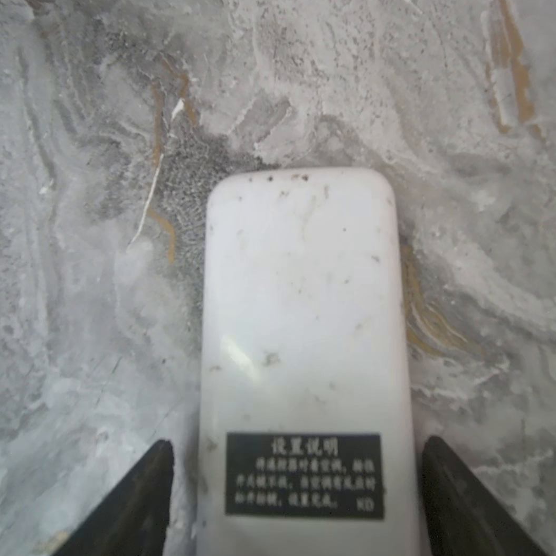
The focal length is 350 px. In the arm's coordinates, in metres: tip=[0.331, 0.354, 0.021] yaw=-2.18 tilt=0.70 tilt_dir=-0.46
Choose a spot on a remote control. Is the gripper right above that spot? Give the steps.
Remote control: at (301, 330)
Spot straight below the gripper: (291, 458)
Offset right in the image ≈ 0.004 m
Offset up in the image ≈ 0.031 m
Image right, in the arm's axes = (cos(yaw), sin(yaw)) = (cos(-2.18), sin(-2.18)) = (-0.572, -0.820)
Image up, in the arm's axes = (-sin(yaw), cos(yaw)) = (0.820, -0.572)
Move = offset right × image right + offset up × image up = 0.004 × (-0.572, -0.820) + 0.031 × (0.820, -0.572) = (0.023, -0.021) m
Goal = tip + move = (0.331, 0.354) + (0.023, -0.021) = (0.354, 0.333) m
Distance to move = √(0.023² + (-0.021)²) = 0.031 m
Lined up (within 0.02 m)? 0.031 ≥ 0.02, so no
